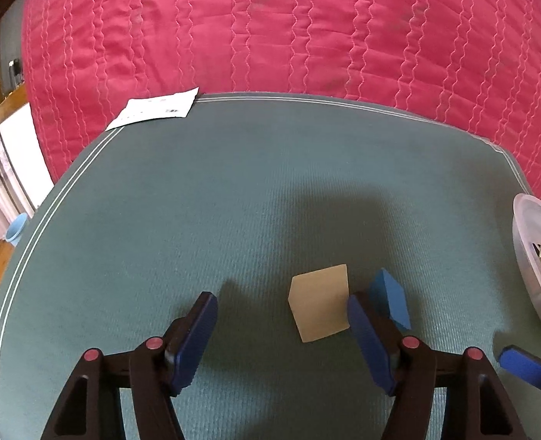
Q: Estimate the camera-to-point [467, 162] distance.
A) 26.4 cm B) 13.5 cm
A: A) 26.4 cm
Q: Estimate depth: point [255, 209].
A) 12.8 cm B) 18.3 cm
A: B) 18.3 cm
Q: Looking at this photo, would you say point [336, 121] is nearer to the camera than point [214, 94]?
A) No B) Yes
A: B) Yes
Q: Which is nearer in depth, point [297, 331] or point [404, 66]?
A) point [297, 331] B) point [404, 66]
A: A) point [297, 331]
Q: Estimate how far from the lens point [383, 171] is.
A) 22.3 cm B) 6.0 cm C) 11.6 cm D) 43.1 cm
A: A) 22.3 cm
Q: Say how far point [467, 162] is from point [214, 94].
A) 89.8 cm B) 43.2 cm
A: B) 43.2 cm
